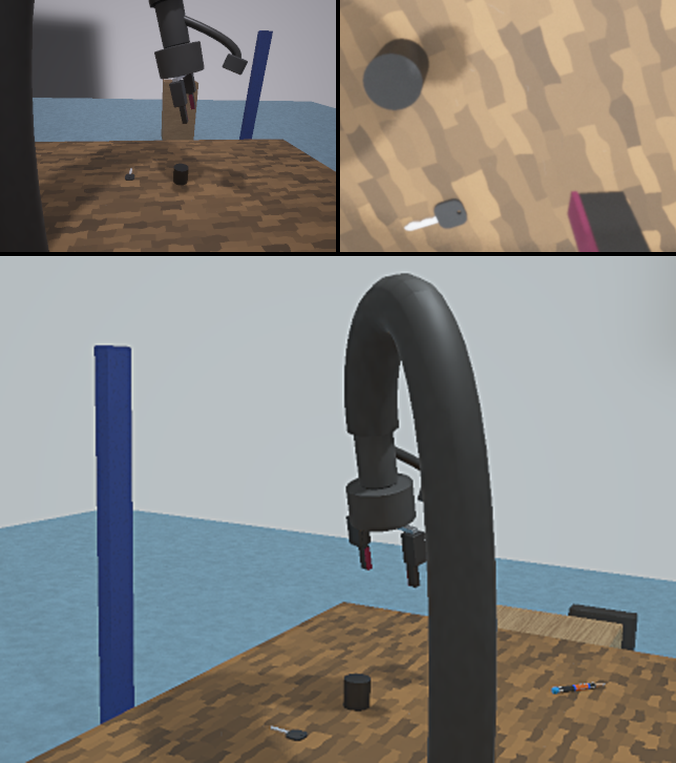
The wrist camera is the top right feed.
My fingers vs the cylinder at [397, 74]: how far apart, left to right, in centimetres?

2.5 cm left.

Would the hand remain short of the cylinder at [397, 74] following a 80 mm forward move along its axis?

Yes.

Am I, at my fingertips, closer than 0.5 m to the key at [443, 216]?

Yes.

